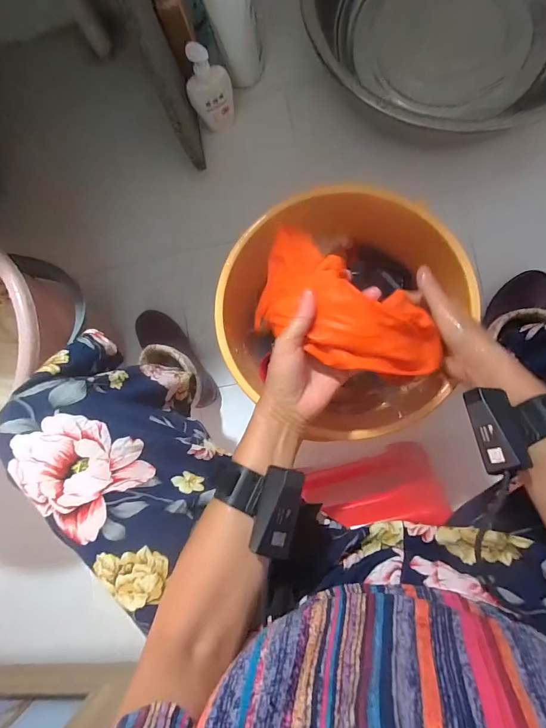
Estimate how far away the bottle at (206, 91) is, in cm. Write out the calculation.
Opposite edges: (206, 48), (212, 131)
Actual size ≈ 16.1 cm
Size in pixels = sqrt((212 - 206)^2 + (131 - 48)^2) = 83 px
Focal length ≈ 370 px
Distance from the camera = focal length * actual size / size in pixels = 370 * 16.1 / 83 = 71.8 cm
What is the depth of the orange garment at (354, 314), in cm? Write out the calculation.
Opposite edges: (267, 275), (442, 364)
Actual size ≈ 20.4 cm
Size in pixels = sqrt((442 - 267)^2 + (364 - 275)^2) = 196 px
Distance from the camera = focal length * actual size / size in pixels = 370 * 20.4 / 196 = 38.5 cm
